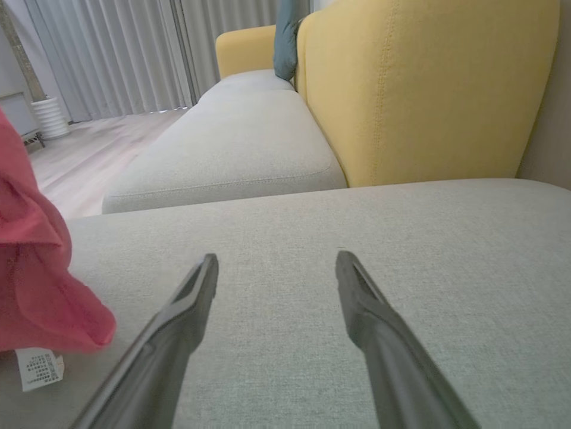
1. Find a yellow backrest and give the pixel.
(415,89)
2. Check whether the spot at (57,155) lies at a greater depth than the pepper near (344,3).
Pepper not visible.
